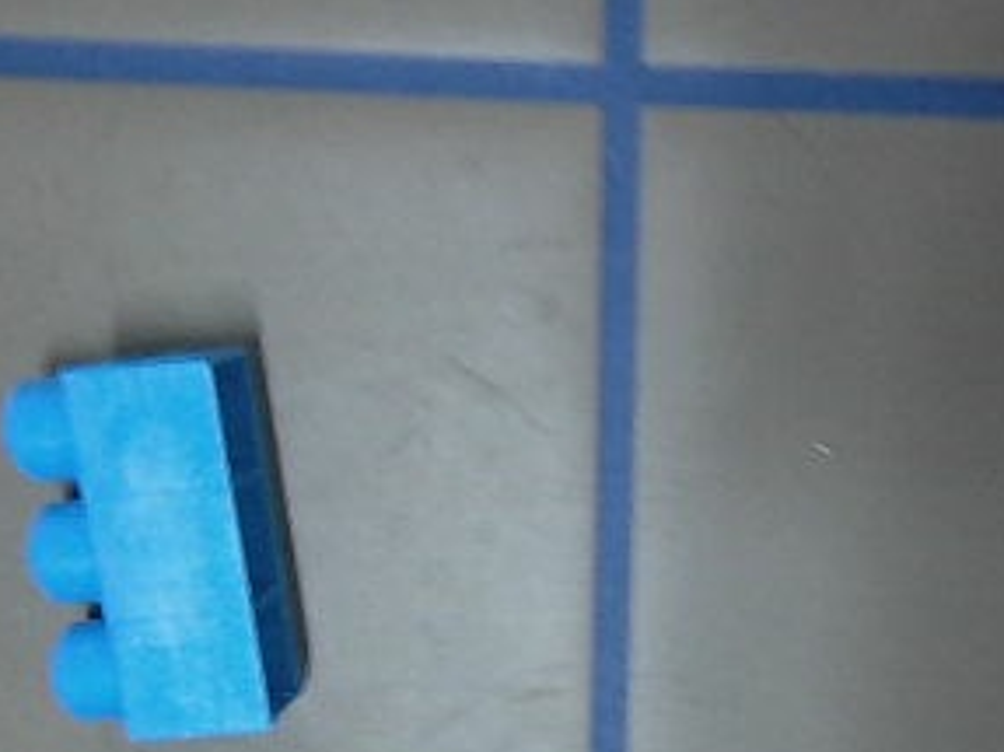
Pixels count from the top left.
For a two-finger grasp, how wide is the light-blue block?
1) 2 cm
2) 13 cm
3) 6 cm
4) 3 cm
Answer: 3
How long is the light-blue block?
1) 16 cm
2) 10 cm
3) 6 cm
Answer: 2
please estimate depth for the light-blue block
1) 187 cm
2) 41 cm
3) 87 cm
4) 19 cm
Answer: 2
